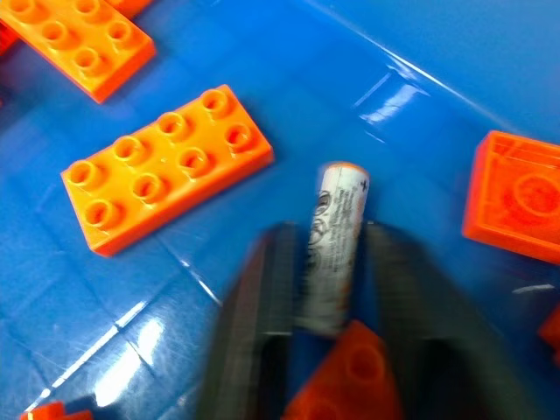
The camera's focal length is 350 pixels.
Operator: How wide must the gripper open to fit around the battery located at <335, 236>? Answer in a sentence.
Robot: I'd put it at 1.3 centimeters.
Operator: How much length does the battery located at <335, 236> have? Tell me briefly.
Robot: 4.9 centimeters or so.
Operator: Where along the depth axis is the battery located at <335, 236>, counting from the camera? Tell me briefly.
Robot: Around 9.7 centimeters.
